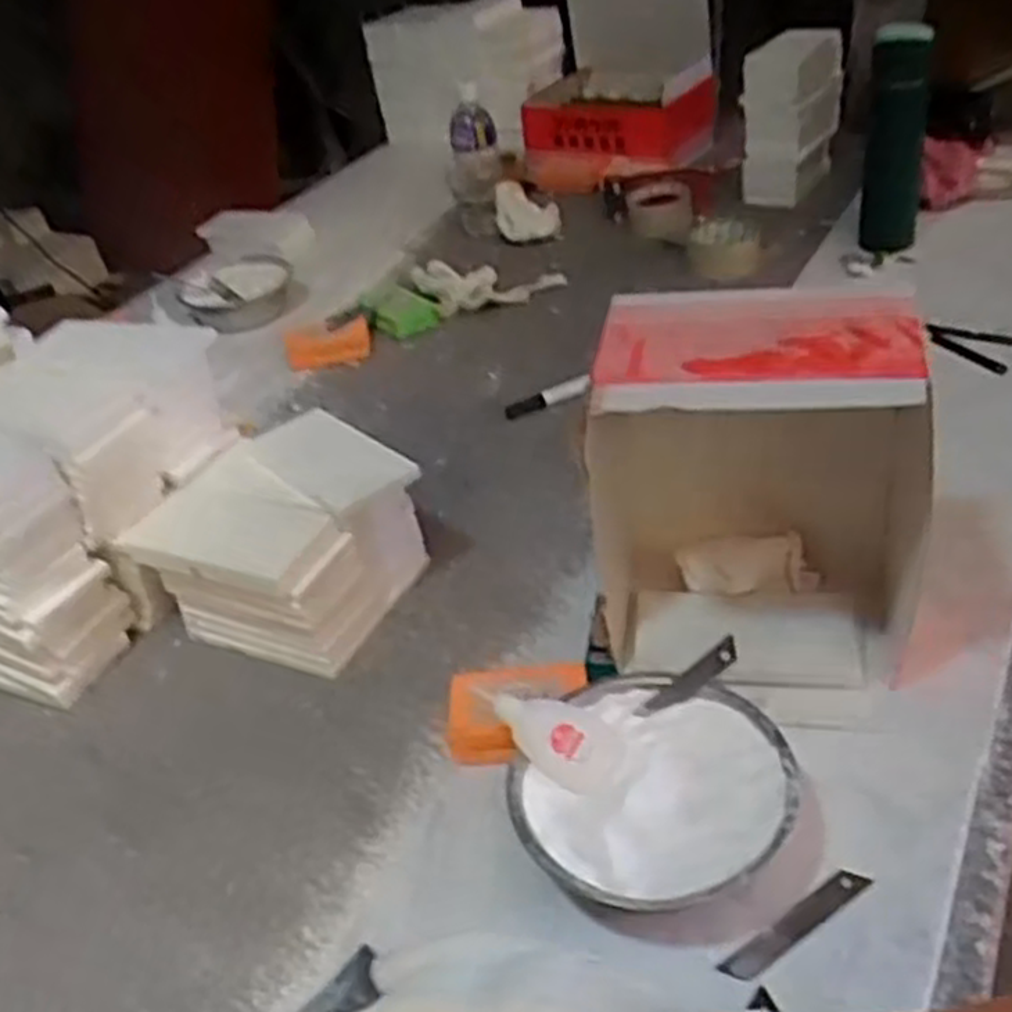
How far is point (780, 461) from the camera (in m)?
0.593
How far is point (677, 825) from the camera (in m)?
0.567
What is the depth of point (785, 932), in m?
0.552
